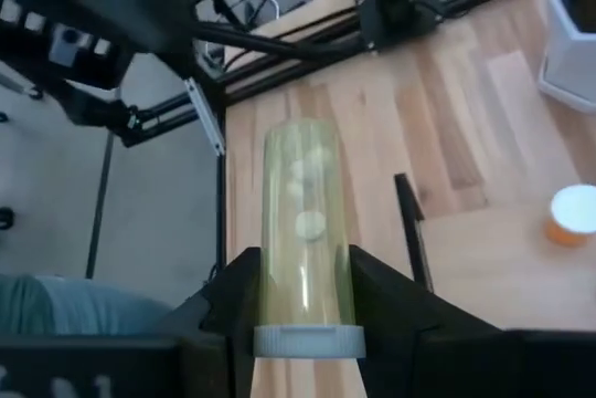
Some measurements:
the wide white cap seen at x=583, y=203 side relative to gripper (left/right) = Right
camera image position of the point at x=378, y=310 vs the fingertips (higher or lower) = Lower
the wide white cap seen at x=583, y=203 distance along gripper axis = 7.8 inches
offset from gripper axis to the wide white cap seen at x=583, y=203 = 10.7 inches to the right, then 2.2 inches down
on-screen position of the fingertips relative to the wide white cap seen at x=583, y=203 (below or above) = Below
